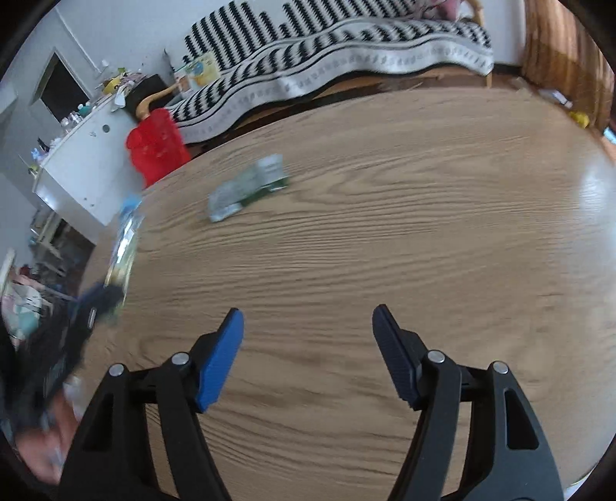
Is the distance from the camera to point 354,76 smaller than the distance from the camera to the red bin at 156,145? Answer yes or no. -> yes
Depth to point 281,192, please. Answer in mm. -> approx. 258 mm
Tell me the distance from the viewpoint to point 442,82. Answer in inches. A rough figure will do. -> approx. 37 in
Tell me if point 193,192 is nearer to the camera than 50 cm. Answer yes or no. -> yes
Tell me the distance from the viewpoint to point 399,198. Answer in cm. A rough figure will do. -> approx. 20 cm
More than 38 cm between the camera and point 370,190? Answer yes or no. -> no
